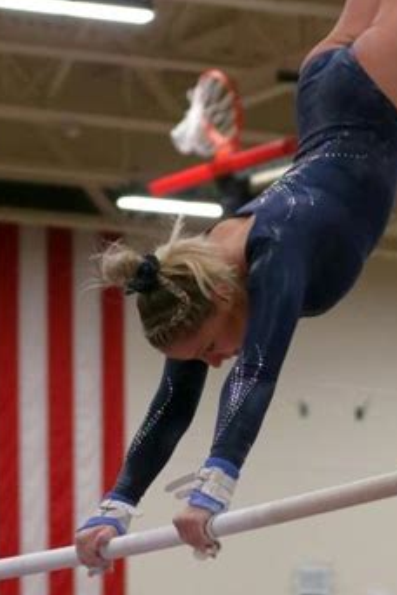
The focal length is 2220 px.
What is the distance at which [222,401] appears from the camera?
5.05 metres

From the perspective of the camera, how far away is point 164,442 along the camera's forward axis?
5.49m

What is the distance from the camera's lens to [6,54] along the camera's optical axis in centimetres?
1608

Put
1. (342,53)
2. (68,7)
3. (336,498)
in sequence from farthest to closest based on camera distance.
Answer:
(68,7)
(342,53)
(336,498)

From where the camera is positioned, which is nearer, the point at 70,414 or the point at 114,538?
the point at 114,538

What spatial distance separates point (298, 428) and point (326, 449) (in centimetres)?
29

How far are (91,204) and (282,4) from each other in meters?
4.33

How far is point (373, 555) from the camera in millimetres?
18265

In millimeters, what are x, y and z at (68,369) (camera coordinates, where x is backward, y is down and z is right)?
(-17581, 571, -1026)

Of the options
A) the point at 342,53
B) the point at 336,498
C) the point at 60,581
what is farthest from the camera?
the point at 60,581

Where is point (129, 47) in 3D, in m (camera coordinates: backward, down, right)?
(-16.57, -1.87, -0.51)

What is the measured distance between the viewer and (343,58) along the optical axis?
17.6ft

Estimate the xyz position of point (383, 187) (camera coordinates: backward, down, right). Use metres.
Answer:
(-5.29, -0.26, 0.44)

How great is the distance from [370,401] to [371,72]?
13.4 meters

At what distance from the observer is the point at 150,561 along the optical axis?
57.9 feet

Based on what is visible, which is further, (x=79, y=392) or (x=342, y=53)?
(x=79, y=392)

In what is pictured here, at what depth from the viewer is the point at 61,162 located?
1777cm

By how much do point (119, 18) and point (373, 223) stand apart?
8652 mm

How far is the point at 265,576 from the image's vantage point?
17.9m

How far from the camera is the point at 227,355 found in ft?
16.8

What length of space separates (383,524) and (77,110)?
4236 millimetres

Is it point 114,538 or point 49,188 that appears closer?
point 114,538

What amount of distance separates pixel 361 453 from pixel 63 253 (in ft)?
9.75
